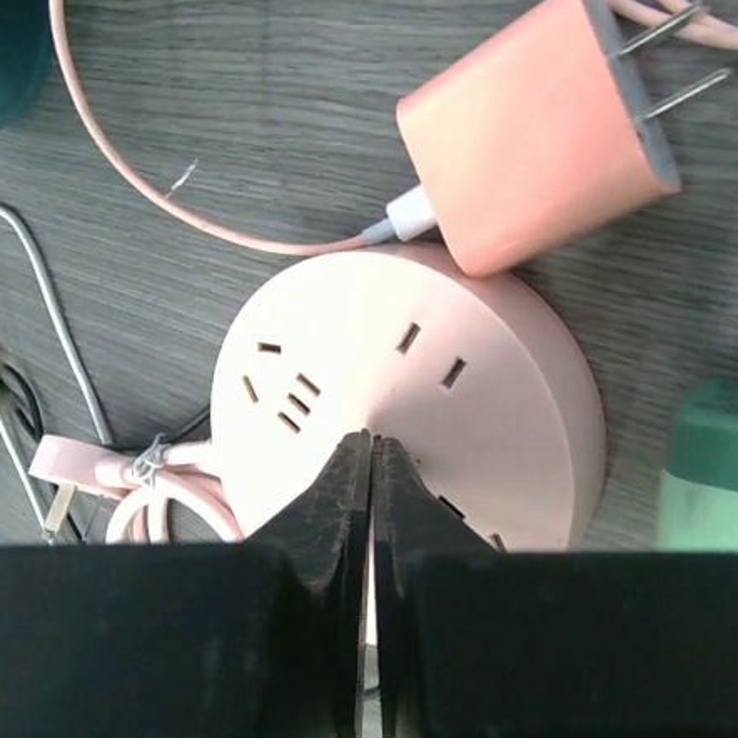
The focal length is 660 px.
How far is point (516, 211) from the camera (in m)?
0.12
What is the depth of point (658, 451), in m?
0.15
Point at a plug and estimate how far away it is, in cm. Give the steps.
Location: (536, 142)
Endpoints: (506, 27), (597, 226)
Size in the image = √((597 - 506)² + (226 - 27)²) = 219 px
True size ≈ 4.0 cm
Depth = focal length × true size / size in the image = 660 × 4.0 / 219 = 12.1 cm
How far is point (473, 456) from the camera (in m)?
0.14
